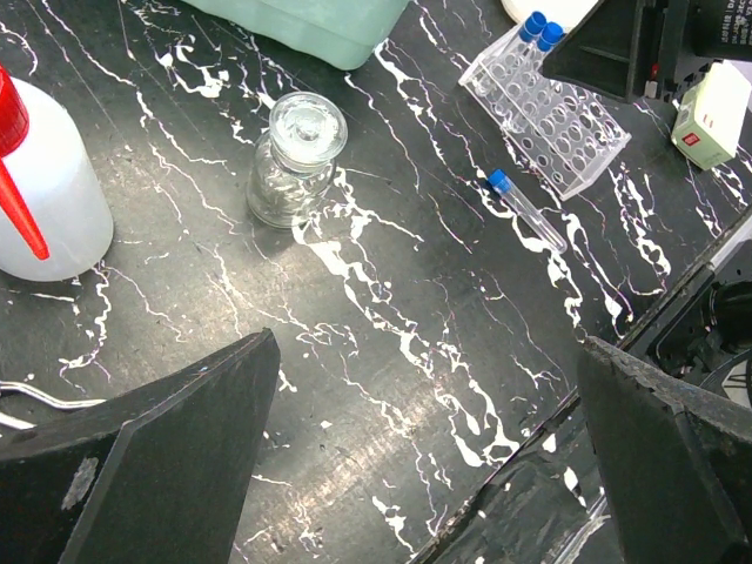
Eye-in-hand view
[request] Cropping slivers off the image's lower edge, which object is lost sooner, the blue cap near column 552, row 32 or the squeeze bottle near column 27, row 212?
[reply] the squeeze bottle
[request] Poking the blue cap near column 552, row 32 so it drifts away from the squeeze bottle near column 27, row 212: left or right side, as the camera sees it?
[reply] left
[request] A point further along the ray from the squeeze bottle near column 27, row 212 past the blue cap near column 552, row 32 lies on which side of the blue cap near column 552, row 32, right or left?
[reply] right
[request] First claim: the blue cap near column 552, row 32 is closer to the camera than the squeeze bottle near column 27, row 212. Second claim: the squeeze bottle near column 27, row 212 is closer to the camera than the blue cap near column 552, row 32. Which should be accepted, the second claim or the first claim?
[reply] the second claim
